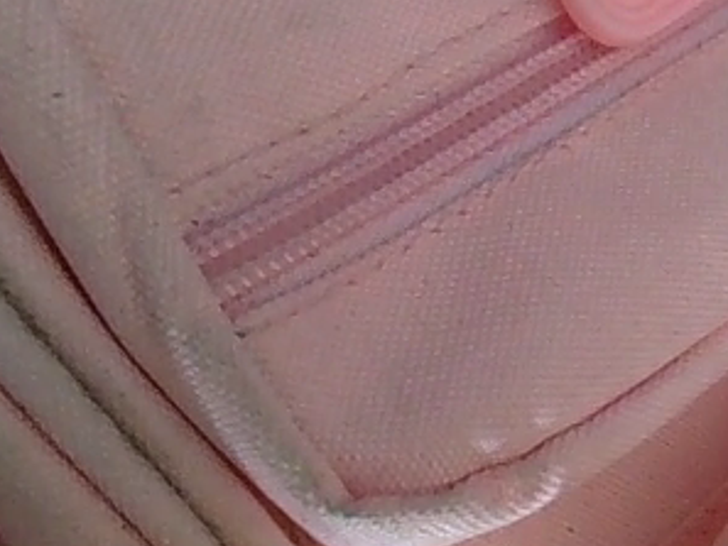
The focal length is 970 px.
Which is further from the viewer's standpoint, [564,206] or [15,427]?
[564,206]

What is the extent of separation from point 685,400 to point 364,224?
0.04 metres

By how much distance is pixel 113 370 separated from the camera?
0.265 ft

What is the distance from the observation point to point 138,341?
0.264 feet

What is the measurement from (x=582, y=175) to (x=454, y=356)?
26 millimetres

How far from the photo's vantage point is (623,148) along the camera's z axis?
10.5 centimetres

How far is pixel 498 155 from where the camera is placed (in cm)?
9.8

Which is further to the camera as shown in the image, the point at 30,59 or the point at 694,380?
the point at 694,380

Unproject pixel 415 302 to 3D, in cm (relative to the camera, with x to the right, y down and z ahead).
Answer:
(0.5, 0.3, 9.2)

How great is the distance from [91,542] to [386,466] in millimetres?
26

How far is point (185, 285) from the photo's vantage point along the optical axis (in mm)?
81

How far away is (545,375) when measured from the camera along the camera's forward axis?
9.5 cm

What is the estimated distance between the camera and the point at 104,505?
0.08 m

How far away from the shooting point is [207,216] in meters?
0.08

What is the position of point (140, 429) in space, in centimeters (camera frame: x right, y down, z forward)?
(-1.8, 1.3, 8.2)

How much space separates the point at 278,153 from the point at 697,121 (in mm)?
51

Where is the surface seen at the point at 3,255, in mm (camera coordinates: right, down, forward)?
(-28, -1, 78)

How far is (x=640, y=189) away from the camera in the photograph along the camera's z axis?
10.4 cm

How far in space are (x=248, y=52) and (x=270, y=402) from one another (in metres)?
0.03

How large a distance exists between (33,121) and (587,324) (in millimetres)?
55
